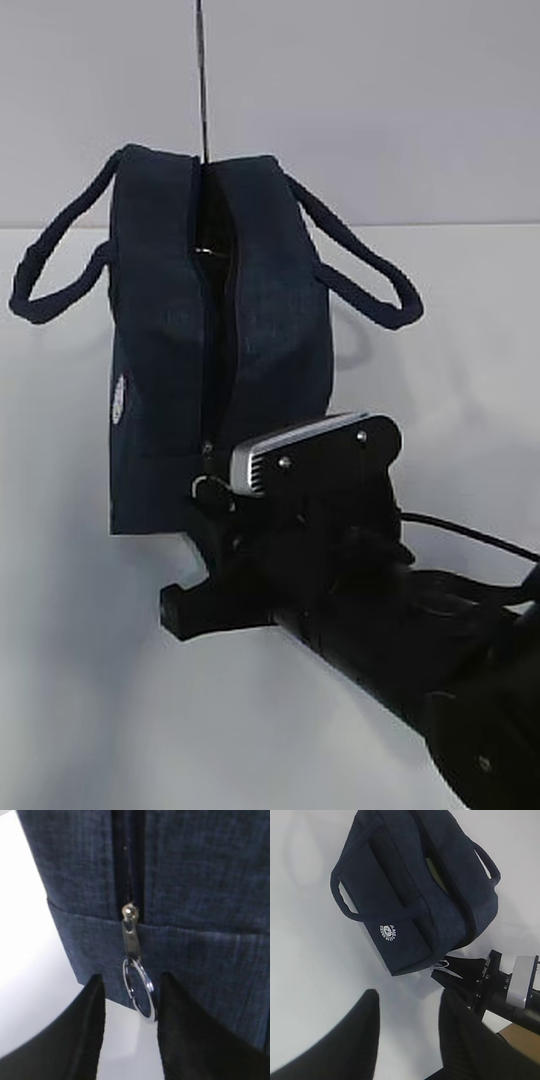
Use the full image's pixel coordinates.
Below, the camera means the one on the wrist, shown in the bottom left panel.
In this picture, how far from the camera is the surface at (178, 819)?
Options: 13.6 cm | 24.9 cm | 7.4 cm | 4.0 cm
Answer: 7.4 cm
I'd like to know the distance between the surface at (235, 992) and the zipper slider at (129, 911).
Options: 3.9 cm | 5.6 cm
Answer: 5.6 cm
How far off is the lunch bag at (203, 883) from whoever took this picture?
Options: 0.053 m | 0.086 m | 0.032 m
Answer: 0.086 m
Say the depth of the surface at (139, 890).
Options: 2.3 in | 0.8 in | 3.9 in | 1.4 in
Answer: 3.9 in
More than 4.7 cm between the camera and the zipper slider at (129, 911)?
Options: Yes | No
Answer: Yes
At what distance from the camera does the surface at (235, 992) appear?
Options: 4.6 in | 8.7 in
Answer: 4.6 in
